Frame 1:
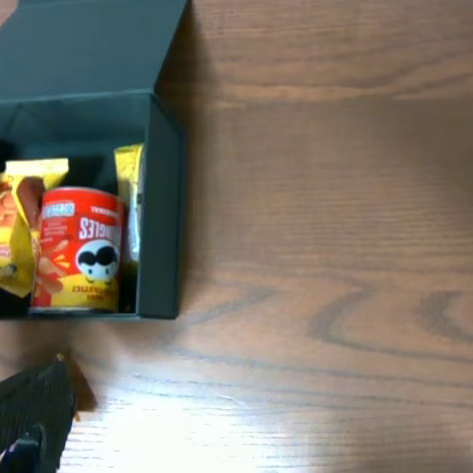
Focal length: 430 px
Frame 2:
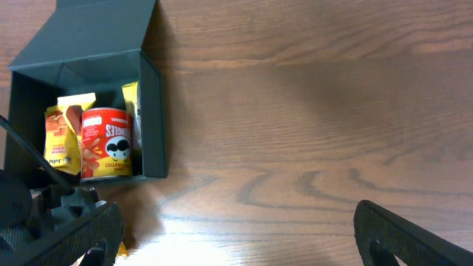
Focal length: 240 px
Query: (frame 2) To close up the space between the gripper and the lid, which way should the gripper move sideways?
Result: Left
